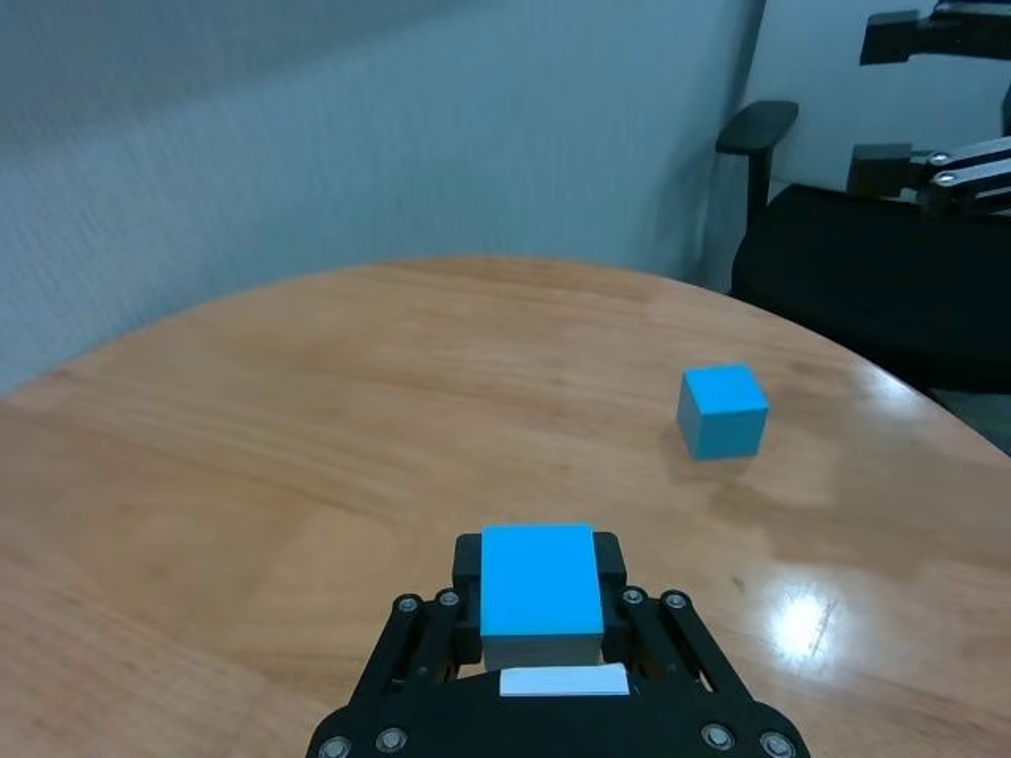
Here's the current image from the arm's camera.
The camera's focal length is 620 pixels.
A grasp on the blue block at (721, 403) requires a jaw opening of about 4.3 cm.
Looking through the camera, the cube at (542, 616) is about 14.3 cm away.
